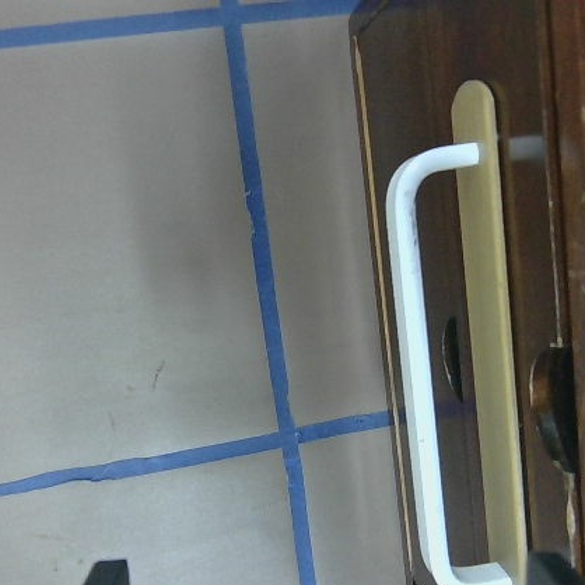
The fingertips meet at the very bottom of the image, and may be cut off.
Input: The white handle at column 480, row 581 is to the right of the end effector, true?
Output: Yes
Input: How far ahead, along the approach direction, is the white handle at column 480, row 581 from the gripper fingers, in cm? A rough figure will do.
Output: 8
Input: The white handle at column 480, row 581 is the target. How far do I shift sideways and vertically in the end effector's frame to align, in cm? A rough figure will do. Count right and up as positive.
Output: [6, -4]
